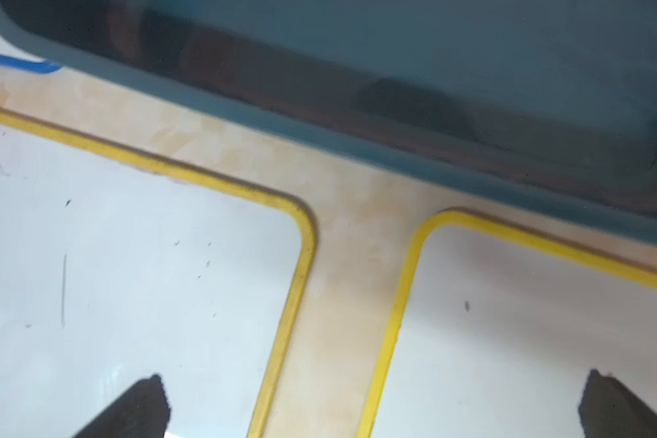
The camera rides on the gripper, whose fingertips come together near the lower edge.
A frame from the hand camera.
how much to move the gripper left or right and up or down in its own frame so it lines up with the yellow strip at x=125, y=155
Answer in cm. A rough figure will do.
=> 14 cm to the left; 2 cm down
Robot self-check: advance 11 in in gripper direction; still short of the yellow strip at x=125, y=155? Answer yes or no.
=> no
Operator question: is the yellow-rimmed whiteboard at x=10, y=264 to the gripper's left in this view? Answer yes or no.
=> yes
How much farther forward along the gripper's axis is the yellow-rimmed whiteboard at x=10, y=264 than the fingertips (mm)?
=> 127 mm
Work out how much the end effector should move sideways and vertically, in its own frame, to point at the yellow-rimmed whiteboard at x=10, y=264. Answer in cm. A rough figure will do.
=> 19 cm to the left; 7 cm down
